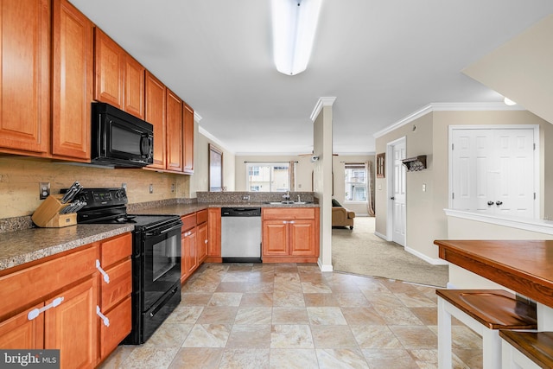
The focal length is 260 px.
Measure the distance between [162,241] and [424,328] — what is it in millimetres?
2310

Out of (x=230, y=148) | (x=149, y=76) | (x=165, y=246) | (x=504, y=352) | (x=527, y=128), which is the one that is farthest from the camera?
(x=230, y=148)

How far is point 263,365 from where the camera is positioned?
1.73 meters

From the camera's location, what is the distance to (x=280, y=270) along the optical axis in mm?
3684

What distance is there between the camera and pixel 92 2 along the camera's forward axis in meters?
1.70

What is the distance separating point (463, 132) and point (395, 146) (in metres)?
1.56

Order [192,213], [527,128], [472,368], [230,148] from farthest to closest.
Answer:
1. [230,148]
2. [527,128]
3. [192,213]
4. [472,368]

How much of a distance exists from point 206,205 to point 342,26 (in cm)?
299

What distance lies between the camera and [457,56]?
2410 mm

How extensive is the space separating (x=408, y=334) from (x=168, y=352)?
184cm

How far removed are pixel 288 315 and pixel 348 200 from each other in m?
8.02

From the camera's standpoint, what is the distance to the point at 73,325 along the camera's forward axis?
4.59 feet

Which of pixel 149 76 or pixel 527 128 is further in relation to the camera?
pixel 527 128

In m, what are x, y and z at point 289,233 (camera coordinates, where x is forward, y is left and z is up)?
(3.96, -0.19, -0.74)

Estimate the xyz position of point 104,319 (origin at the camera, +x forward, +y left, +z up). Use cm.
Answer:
(163, 107, -84)

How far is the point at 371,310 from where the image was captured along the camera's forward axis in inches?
97.8

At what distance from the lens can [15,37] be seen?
1.34 m

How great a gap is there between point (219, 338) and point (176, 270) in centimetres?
81

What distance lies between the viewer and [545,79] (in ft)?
7.75

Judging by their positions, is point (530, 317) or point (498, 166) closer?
point (530, 317)

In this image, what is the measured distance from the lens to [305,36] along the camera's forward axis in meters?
1.97

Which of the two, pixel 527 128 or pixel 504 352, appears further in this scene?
pixel 527 128

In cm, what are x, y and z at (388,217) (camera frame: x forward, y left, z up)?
(553, -236, -69)
